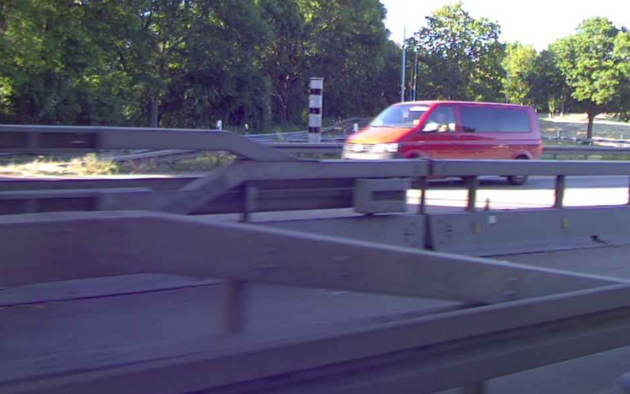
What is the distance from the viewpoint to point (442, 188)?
13205 mm

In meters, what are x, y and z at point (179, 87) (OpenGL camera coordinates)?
(-8.33, 6.47, -39.57)

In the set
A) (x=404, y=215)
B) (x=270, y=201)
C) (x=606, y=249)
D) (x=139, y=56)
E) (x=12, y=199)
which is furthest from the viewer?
(x=139, y=56)

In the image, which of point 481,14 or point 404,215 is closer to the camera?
point 404,215

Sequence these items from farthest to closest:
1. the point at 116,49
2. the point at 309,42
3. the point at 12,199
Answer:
1. the point at 309,42
2. the point at 116,49
3. the point at 12,199

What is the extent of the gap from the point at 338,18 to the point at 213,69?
15321 millimetres

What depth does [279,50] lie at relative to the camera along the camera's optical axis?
49.3m

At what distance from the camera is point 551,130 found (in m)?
16.7

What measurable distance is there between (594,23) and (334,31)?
123 ft

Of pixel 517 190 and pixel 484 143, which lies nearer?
pixel 517 190

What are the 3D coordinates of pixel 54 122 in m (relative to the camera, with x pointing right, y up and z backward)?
(-1.89, 0.51, -4.64)

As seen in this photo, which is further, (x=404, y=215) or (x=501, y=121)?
(x=501, y=121)

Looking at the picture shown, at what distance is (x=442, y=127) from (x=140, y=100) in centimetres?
2757

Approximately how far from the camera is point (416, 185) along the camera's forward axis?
6.65 metres

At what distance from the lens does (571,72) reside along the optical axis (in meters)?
71.7

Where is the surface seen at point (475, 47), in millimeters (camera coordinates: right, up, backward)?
(17820, 15998, -72356)

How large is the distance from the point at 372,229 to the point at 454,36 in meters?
71.3

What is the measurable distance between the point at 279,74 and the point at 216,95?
61.7 feet

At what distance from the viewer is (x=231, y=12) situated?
36.6m

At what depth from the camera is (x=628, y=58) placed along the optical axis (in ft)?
232

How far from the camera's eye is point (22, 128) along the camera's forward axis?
4.60m

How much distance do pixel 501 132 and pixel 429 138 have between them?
2.01m

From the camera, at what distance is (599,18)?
73.6 metres
